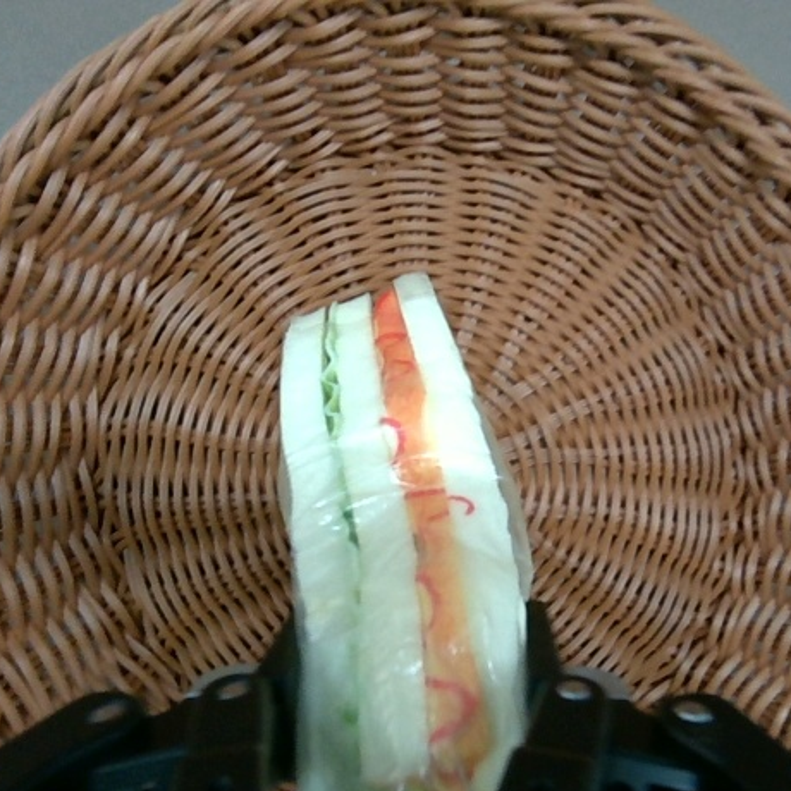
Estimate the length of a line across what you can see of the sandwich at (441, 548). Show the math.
Actual span: about 5.1 cm
Opposite edges: (292, 556), (526, 545)
Span in the image = sqrt((526 - 292)^2 + (556 - 545)^2) = 234 px
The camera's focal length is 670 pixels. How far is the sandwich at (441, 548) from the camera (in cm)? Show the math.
Depth = focal length * actual span / span in the image = 670 * 5.1 / 234 = 14.6 cm
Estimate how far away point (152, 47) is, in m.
0.176
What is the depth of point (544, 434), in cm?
22.6
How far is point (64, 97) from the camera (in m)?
0.175
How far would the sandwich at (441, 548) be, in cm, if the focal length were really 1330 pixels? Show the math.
Depth = focal length * actual span / span in the image = 1330 * 5.1 / 234 = 29.0 cm
